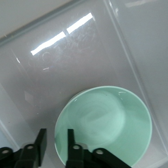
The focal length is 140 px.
1. Can you tell me the distance from the gripper's fingers to the bowl at column 106, row 122? [m] Tell me briefly.
Distance is 0.083 m.
